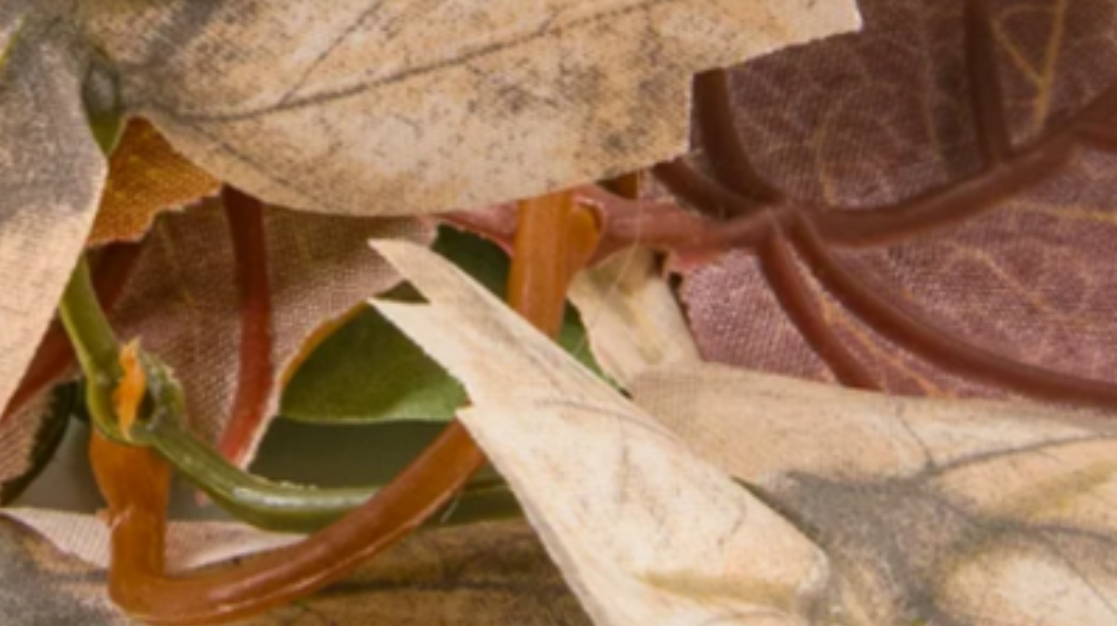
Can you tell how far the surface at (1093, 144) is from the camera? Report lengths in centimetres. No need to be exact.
Approximately 24 cm
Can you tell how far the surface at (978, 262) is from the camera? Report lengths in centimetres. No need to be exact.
Approximately 24 cm
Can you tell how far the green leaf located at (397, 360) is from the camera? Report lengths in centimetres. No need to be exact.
Approximately 24 cm
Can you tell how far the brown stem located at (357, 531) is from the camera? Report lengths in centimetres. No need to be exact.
Approximately 20 cm
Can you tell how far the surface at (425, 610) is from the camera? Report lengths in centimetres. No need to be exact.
Approximately 21 cm
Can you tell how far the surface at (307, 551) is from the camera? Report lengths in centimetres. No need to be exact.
Approximately 20 cm
